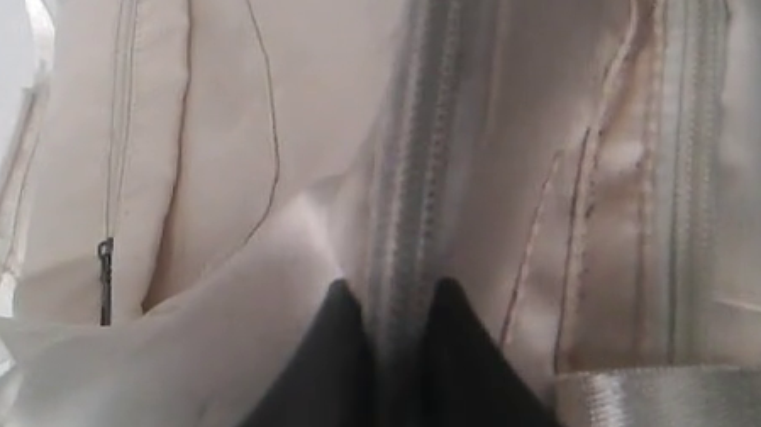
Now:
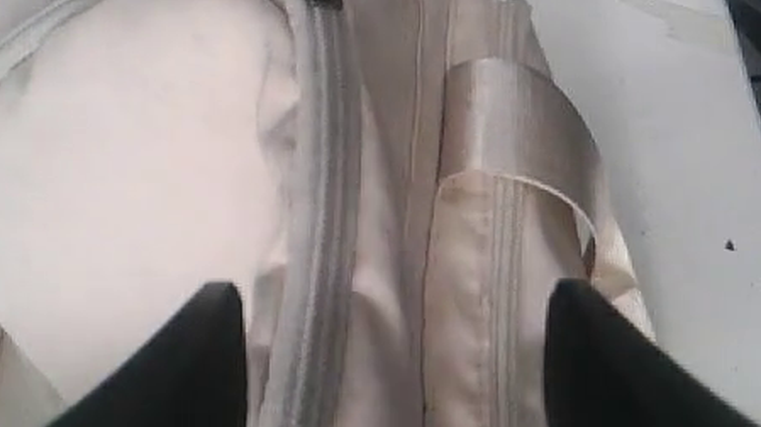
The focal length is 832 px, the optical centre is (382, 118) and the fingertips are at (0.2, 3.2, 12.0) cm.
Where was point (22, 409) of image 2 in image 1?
[223, 34]
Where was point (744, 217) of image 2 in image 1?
out of view
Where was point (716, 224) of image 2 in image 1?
out of view
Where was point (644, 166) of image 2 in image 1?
out of view
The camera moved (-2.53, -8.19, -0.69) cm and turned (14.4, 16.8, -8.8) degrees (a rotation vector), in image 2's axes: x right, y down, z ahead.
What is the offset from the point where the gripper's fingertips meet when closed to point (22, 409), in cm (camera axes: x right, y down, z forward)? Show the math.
Same point in image 1: (223, 34)
Lens distortion: small
Corrected for the turn = (223, 34) rotated by (-14.4, -16.8, 8.8) degrees = (-54, 201)
Parallax in y = 201 - 409 = -208 px
Pixels from centre = 201 - 118 = 83 px
Depth = (focal length × move down - pixels from centre × move ahead) / parallax = (832 × (-8.19) - 83 × (-0.69)) / (-208) = (-6814.08 - (-57.27)) / (-208) = -6756.81 / (-208) = 32.5 cm
Right of the camera ≈ -13.9 cm
Down from the camera ≈ 11.2 cm
From the fingertips = (right, down, depth) - fingertips = (-13.9, 11.2, 32.5) - (0.2, 3.2, 12.0) = (-14.1, 8.0, 20.5) cm
Between the fingers? no
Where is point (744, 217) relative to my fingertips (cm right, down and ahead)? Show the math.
Same point in image 1: out of view, so can't triangulate
Depth ≈ 33.8 cm
Right of the camera = (x - centre x) × depth / focal length = (744 - 382) × 33.8 / 832 = 14.7 cm
Down from the camera = (y - centre y) × depth / focal length = (217 - 118) × 33.8 / 832 = 4.0 cm
From the fingertips = (right, down, depth) - fingertips = (14.7, 4.0, 33.8) - (0.2, 3.2, 12.0) = (14.5, 0.8, 21.8) cm
Between the fingers? no
